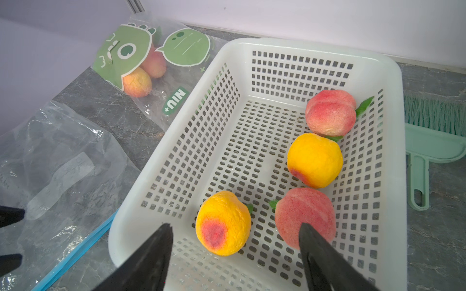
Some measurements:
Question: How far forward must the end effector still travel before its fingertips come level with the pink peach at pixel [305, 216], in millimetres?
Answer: 65 millimetres

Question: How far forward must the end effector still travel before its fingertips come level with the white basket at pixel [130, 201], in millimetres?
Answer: 76 millimetres

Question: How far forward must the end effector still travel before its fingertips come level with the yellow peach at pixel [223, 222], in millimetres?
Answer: 69 millimetres

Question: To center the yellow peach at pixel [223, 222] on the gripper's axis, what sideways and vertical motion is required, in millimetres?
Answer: 14 millimetres left, 78 millimetres down

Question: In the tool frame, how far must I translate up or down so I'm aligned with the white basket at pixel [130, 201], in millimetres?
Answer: 54 millimetres down

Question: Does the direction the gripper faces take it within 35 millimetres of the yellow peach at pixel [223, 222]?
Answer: No

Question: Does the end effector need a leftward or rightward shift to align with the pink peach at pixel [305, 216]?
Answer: Right

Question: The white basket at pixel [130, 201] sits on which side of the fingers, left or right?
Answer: Left

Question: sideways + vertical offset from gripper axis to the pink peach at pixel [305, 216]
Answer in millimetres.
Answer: 78 millimetres right, 63 millimetres down

